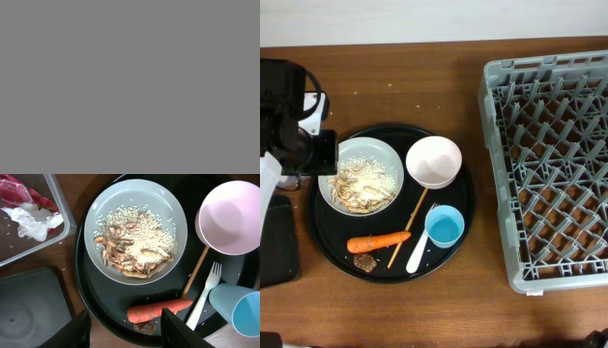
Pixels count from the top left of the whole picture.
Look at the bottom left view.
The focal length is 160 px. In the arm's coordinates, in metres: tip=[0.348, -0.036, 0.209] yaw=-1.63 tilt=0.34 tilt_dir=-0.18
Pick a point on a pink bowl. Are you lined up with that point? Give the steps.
Pink bowl: at (235, 214)
Going straight down, the gripper lands at: (121, 265)
Gap right in the picture ~ 0.215 m
Gap up in the picture ~ 0.099 m
Picture right, in the arm's axes = (cos(yaw), sin(yaw)) = (cos(-1.63), sin(-1.63)) = (-0.059, -0.998)
Picture up, in the arm's axes = (-sin(yaw), cos(yaw)) = (0.998, -0.059)
Move = gap right * picture right + gap up * picture up = 0.215 * (-0.059, -0.998) + 0.099 * (0.998, -0.059) = (0.086, -0.220) m
New position = tip + move = (0.348, -0.036) + (0.086, -0.220) = (0.434, -0.256) m
Length of the move = sqrt(0.086**2 + (-0.220)**2) = 0.236 m
Lined up (within 0.02 m)? 0.236 >= 0.02, so no
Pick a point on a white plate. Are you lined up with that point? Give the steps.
White plate: at (136, 227)
Going straight down, the gripper lands at: (121, 265)
Gap right in the picture ~ 0.026 m
Gap up in the picture ~ 0.071 m
Picture right, in the arm's axes = (cos(yaw), sin(yaw)) = (cos(-1.63), sin(-1.63)) = (-0.059, -0.998)
Picture up, in the arm's axes = (-sin(yaw), cos(yaw)) = (0.998, -0.059)
Move = gap right * picture right + gap up * picture up = 0.026 * (-0.059, -0.998) + 0.071 * (0.998, -0.059) = (0.069, -0.030) m
New position = tip + move = (0.348, -0.036) + (0.069, -0.030) = (0.417, -0.066) m
Length of the move = sqrt(0.069**2 + (-0.030)**2) = 0.075 m
Lined up (within 0.02 m)? 0.075 >= 0.02, so no
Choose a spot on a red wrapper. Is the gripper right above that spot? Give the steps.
Red wrapper: at (11, 189)
Going straight down, the gripper lands at: (121, 265)
Gap right in the picture ~ -0.189 m
Gap up in the picture ~ 0.132 m
Picture right, in the arm's axes = (cos(yaw), sin(yaw)) = (cos(-1.63), sin(-1.63)) = (-0.059, -0.998)
Picture up, in the arm's axes = (-sin(yaw), cos(yaw)) = (0.998, -0.059)
Move = gap right * picture right + gap up * picture up = -0.189 * (-0.059, -0.998) + 0.132 * (0.998, -0.059) = (0.143, 0.181) m
New position = tip + move = (0.348, -0.036) + (0.143, 0.181) = (0.491, 0.145) m
Length of the move = sqrt(0.143**2 + 0.181**2) = 0.231 m
Lined up (within 0.02 m)? 0.231 >= 0.02, so no
